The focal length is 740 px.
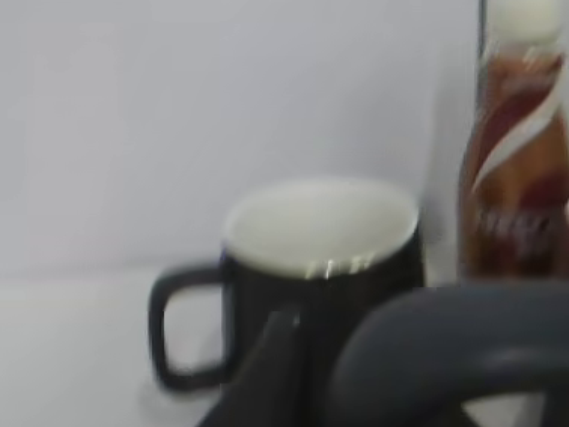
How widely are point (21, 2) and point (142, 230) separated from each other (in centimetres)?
14.9

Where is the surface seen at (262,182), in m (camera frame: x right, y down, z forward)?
(-0.013, -0.019, 0.454)

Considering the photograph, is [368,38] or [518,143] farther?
[368,38]

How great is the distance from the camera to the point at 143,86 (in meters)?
0.424

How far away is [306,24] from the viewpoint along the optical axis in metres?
0.413

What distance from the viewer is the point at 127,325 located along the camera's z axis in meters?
0.409

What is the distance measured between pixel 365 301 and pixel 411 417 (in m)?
0.194

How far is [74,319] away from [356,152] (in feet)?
0.613

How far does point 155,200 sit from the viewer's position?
455 mm

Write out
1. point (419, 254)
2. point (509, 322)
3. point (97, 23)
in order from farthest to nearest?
point (97, 23)
point (419, 254)
point (509, 322)

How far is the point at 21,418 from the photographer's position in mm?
346

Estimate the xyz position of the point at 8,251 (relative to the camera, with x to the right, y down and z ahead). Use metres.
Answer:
(-0.167, 0.023, 0.463)

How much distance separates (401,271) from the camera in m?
0.285

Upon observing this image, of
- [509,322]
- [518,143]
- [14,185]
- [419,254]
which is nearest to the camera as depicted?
[509,322]

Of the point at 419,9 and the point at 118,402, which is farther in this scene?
the point at 419,9

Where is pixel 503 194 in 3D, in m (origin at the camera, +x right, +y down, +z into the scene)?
(0.104, -0.009, 0.348)

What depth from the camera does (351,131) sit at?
0.442m

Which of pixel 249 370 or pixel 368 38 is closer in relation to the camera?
pixel 249 370

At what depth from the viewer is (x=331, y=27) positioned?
16.31 inches

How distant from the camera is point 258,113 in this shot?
435 mm

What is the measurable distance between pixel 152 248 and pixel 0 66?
138 mm

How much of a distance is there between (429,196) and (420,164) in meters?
0.023

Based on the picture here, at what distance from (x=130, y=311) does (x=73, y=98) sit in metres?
0.125
